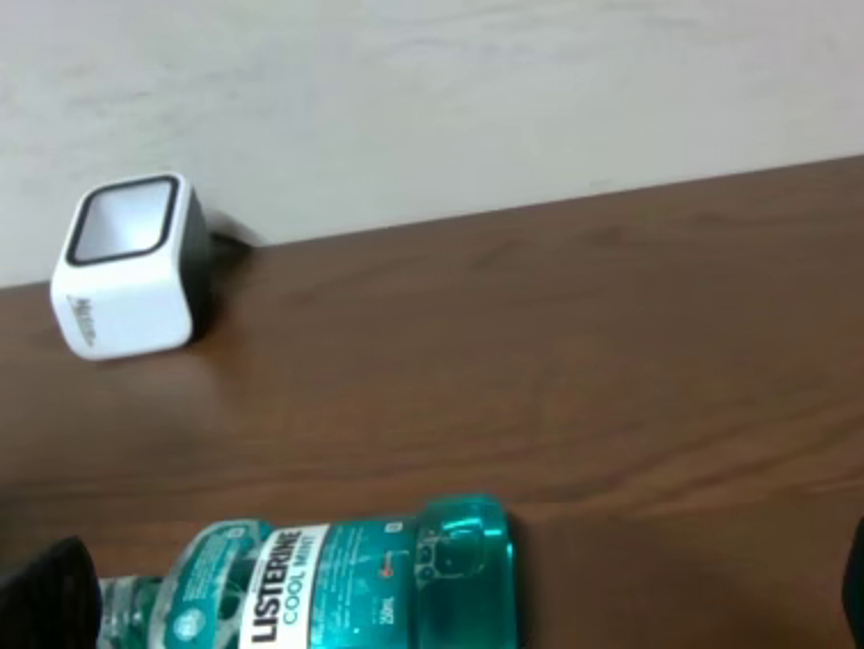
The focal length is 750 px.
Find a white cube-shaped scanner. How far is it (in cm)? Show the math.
Pixel: (124, 268)
Edges: (50, 276), (209, 257)
Size in pixels = sqrt((209 - 50)**2 + (276 - 257)**2) = 160 px
Real size ~ 10.4 cm
Distance from the camera = focal length * real size / size in pixels = 750 * 10.4 / 160 = 48.8 cm
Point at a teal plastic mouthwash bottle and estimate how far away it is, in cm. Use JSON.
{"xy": [330, 599], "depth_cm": 25.4}
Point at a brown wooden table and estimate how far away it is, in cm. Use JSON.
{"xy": [762, 375], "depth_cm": 37.5}
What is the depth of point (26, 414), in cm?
46.0
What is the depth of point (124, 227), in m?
0.50
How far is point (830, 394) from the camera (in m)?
0.35
